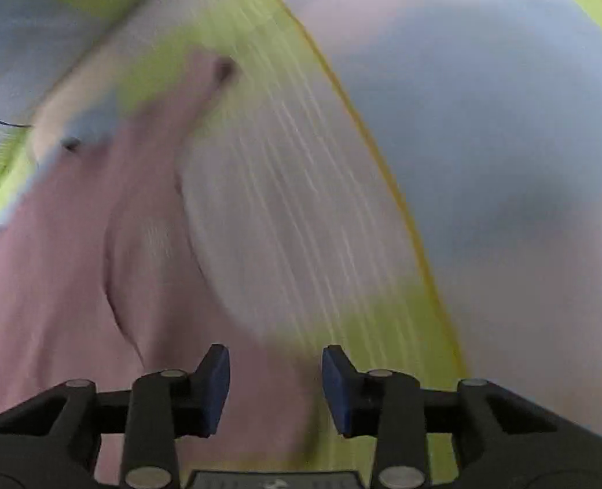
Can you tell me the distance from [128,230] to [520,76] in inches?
9.92

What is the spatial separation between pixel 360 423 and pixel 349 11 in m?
0.234

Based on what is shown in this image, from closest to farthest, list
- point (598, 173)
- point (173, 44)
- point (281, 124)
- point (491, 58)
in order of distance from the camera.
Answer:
point (598, 173) < point (491, 58) < point (281, 124) < point (173, 44)

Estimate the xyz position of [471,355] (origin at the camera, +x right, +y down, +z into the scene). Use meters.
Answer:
(0.067, 0.043, 0.156)

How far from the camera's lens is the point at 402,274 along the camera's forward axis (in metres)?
0.180

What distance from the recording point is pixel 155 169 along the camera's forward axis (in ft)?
0.921

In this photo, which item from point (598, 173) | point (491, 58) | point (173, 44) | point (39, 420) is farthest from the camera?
point (173, 44)

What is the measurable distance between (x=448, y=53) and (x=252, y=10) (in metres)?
0.159

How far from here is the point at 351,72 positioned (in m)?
0.223

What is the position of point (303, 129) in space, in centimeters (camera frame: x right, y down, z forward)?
(0.2, -6.2, 22.8)

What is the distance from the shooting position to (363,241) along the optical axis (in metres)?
0.194

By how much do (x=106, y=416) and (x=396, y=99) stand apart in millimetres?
186

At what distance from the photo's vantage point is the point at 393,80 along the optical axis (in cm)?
20.8

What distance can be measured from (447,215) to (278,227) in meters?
0.084

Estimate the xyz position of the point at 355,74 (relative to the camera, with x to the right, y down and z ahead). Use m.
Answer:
(0.030, -0.092, 0.221)

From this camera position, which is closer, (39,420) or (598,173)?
(39,420)

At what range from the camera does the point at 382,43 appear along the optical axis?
21.7 centimetres

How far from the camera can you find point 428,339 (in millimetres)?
167

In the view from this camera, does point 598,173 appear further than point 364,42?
No

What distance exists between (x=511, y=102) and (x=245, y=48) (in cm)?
18.0

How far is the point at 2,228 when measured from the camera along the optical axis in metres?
0.406

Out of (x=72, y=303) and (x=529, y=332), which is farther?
(x=72, y=303)

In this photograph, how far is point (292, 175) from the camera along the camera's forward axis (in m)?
0.223
